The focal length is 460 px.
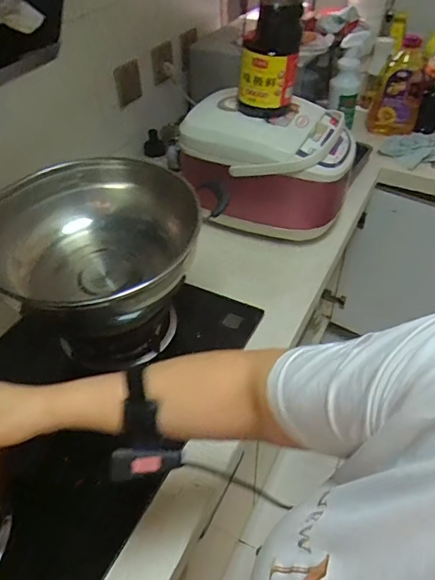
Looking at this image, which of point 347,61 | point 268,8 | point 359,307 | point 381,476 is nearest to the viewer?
point 381,476

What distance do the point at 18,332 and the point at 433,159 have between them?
1.220 m

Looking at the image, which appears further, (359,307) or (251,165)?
(359,307)

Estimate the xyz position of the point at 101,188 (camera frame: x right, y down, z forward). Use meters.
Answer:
(-0.198, -0.174, 0.780)

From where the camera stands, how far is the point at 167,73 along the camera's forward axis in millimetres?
1279

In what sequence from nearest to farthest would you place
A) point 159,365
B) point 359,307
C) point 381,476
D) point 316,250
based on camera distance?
point 381,476 < point 159,365 < point 316,250 < point 359,307

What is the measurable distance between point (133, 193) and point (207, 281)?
0.823 ft

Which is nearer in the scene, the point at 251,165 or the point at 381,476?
the point at 381,476

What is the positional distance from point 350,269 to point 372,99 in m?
0.629

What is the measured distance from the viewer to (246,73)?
91.7 cm

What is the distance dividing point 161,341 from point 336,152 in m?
0.528

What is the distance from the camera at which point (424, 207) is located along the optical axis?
4.452 feet

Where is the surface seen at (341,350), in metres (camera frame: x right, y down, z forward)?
(0.095, 0.046, 0.351)

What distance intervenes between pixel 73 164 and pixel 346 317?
1367 millimetres

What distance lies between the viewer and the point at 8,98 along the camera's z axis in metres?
1.248

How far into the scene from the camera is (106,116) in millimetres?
1286

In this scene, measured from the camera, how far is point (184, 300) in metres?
0.931

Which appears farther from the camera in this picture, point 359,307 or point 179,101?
point 359,307

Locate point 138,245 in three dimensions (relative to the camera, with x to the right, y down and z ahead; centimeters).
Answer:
(-14.4, -8.0, 82.9)

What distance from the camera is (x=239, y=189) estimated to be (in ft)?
3.182

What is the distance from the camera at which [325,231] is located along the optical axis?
3.407ft

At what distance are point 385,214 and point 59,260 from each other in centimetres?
103.9

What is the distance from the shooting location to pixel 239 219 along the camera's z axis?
3.398 feet
